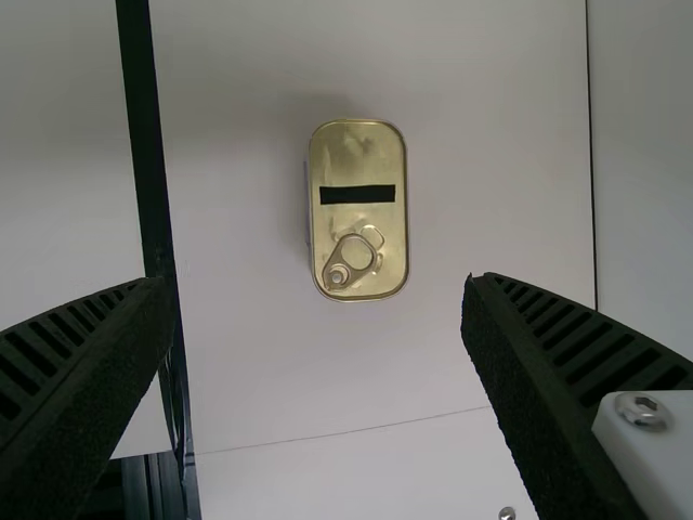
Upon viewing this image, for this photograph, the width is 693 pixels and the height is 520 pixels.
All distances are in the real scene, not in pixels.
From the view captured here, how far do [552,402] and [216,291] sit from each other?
23.3 cm

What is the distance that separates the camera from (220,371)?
0.274 meters

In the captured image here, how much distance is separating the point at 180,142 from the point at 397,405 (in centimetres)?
22.6

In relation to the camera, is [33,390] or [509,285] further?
[509,285]

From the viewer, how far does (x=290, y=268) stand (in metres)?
0.279

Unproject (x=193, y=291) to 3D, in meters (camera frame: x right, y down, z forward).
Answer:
(-0.097, 0.020, 0.268)

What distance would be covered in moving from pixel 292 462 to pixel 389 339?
0.105 m

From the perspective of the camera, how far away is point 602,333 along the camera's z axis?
0.276ft

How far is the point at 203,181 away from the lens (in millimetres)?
265

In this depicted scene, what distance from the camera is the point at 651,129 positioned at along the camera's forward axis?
0.274 m

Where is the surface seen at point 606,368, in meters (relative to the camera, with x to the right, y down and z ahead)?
(0.045, 0.019, 0.074)

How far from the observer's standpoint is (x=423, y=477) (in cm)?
30.5

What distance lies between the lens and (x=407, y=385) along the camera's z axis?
0.982 ft

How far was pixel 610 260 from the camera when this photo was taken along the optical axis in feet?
1.034

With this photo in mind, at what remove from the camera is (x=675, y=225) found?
266 millimetres

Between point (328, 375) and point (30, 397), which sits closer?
point (30, 397)

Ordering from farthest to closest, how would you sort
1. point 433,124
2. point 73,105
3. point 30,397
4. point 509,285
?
point 433,124, point 73,105, point 509,285, point 30,397

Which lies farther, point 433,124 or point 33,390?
point 433,124

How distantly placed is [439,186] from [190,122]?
0.551 feet

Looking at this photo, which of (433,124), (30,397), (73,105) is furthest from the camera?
(433,124)

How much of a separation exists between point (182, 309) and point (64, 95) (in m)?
0.143

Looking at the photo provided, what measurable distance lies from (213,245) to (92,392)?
0.653ft

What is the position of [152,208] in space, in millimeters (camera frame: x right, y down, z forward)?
(-120, -31, 260)
